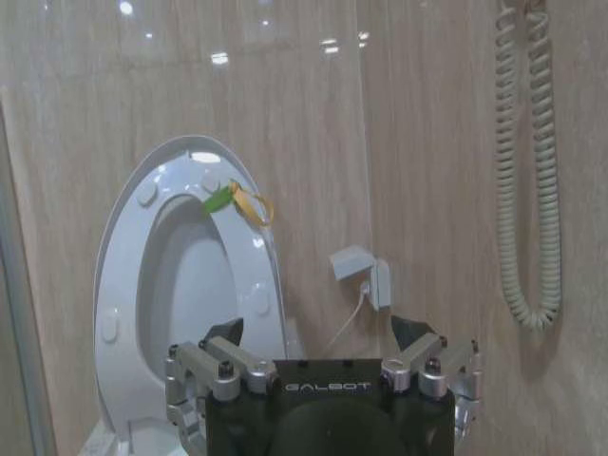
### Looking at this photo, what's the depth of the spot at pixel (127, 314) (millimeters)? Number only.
607

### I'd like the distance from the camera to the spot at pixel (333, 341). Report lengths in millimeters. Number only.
1005

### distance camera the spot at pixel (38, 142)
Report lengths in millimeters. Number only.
897

